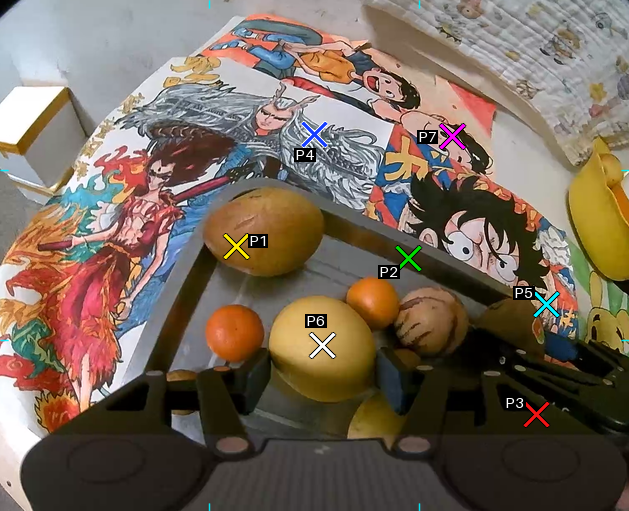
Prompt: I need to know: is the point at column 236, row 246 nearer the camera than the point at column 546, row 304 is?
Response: Yep.

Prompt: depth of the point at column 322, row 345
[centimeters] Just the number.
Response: 13.4

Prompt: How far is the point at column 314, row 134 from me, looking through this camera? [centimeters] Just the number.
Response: 26.7

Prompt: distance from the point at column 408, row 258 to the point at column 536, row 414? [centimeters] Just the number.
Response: 17.7

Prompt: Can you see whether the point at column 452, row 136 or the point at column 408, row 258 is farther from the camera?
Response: point at column 452, row 136

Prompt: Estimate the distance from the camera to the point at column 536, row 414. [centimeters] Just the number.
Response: 5.6

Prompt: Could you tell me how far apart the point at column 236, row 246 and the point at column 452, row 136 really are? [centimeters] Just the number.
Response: 29.4

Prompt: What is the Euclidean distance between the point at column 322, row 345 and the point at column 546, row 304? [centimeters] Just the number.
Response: 26.4

